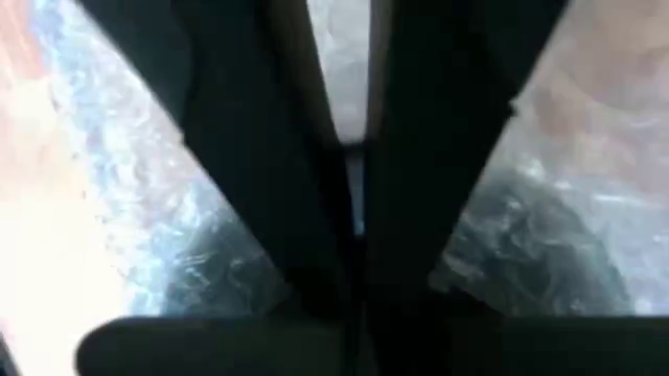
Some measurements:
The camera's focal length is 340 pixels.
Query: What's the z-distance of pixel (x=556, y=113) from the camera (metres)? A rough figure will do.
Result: about 0.15 metres
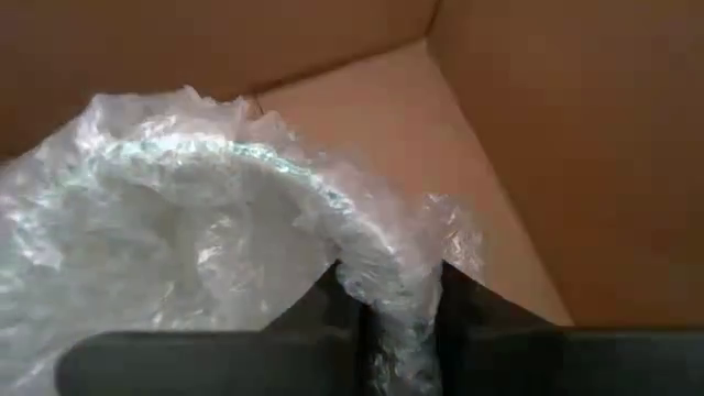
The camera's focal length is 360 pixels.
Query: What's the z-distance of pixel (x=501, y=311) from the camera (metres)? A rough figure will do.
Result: about 0.06 metres
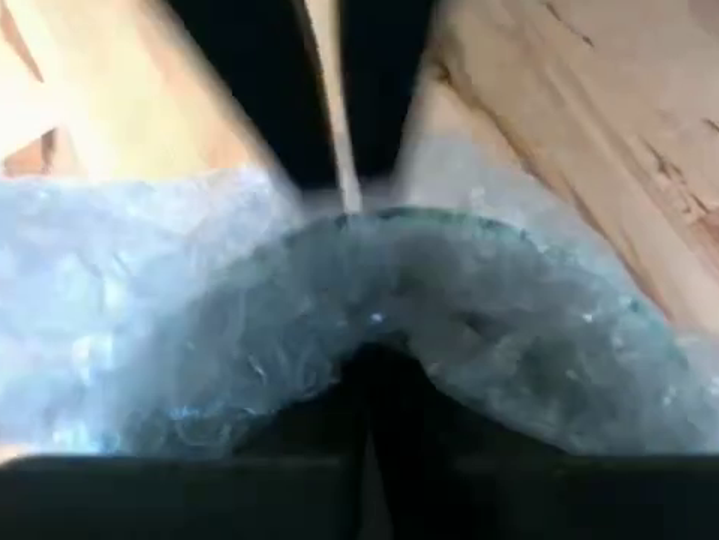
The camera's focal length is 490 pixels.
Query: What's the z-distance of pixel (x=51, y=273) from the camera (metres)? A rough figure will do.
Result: about 0.18 metres
